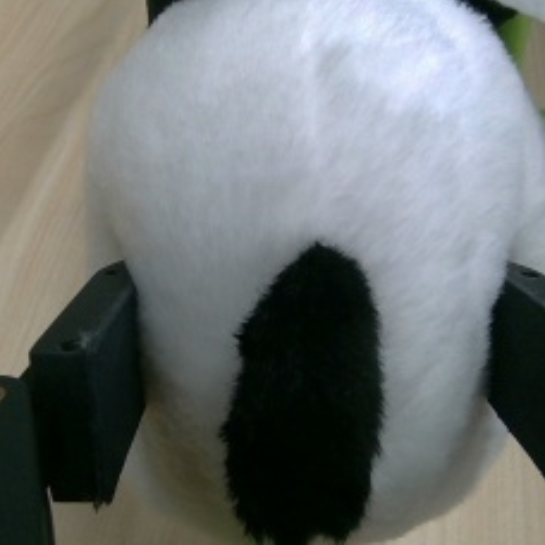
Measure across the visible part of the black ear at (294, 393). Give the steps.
Real size: about 2.0 cm
Endpoints: (238, 383), (382, 409)
Size in pixels = sqrt((382 - 238)^2 + (409 - 383)^2) = 146 px
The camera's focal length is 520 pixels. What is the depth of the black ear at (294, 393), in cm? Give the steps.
Distance from the camera = focal length * real size / size in pixels = 520 * 2.0 / 146 = 7.1 cm
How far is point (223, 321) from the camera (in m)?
0.077
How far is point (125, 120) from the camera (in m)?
0.099
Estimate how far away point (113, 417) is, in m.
0.075
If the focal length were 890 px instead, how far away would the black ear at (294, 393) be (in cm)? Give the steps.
Distance from the camera = focal length * real size / size in pixels = 890 * 2.0 / 146 = 12.2 cm
